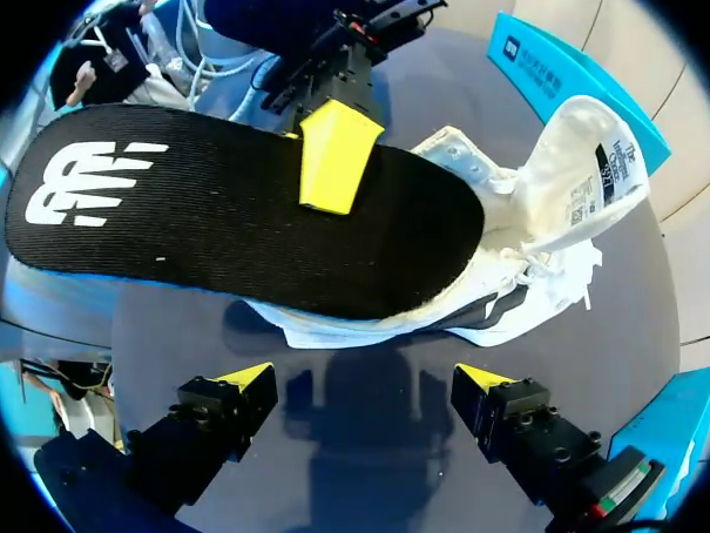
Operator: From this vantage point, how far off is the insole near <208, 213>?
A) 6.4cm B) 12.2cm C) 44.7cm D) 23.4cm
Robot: A
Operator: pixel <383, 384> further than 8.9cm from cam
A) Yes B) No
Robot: A
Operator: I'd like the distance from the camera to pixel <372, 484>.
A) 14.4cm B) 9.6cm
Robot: A
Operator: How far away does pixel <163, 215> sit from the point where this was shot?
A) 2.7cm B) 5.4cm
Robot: B
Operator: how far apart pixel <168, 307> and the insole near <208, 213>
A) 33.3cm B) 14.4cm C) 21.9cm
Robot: C
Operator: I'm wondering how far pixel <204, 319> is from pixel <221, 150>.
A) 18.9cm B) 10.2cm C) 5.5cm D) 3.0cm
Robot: A
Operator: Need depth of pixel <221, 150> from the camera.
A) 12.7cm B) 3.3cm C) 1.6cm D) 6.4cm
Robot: D
